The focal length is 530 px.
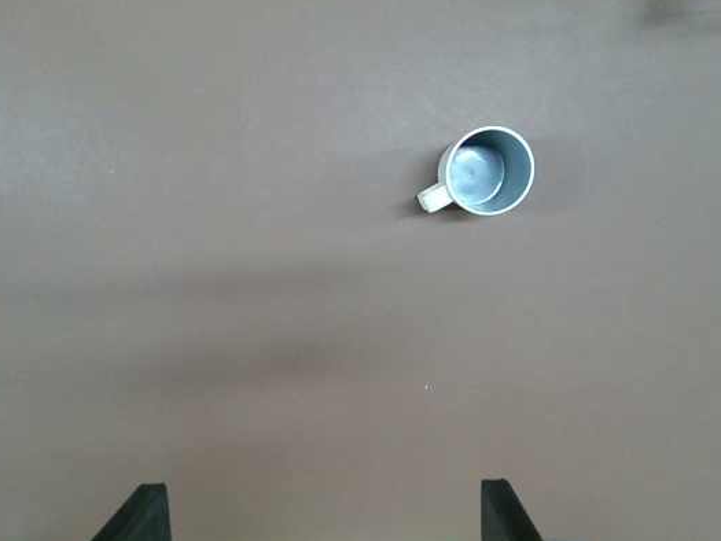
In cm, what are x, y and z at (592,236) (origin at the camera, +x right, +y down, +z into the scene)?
(26.6, -3.8, 60.9)

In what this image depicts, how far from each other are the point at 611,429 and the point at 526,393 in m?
0.118

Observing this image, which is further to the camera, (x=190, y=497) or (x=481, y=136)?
(x=190, y=497)

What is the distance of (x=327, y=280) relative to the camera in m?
0.628

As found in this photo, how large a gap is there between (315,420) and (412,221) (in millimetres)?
274

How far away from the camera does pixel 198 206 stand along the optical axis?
2.026 feet

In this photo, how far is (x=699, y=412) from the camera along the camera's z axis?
0.640m

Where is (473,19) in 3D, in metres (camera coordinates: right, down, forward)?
(0.120, -0.266, 0.575)

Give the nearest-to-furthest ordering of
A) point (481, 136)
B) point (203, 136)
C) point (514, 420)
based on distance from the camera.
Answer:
1. point (481, 136)
2. point (203, 136)
3. point (514, 420)

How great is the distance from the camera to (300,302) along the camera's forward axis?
0.633 m

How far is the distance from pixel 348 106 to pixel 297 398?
0.351 meters

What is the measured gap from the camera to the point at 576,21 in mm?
572

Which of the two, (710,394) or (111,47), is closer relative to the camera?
(111,47)

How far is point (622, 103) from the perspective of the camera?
584 millimetres

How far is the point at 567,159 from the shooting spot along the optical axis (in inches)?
23.50

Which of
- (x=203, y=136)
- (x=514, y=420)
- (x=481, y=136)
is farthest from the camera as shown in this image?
(x=514, y=420)

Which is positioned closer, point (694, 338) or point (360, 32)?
point (360, 32)

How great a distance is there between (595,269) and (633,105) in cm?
18.4

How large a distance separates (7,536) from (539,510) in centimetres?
71.4

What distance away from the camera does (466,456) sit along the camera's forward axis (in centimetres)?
65.9

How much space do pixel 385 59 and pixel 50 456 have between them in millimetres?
646

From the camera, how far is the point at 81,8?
0.585 metres

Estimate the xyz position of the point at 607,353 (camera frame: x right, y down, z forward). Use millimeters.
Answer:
(297, 100, 631)
